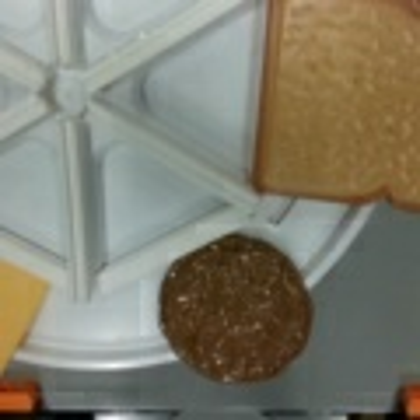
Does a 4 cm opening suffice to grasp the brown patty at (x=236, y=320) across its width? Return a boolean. False
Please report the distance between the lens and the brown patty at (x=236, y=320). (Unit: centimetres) 25.1
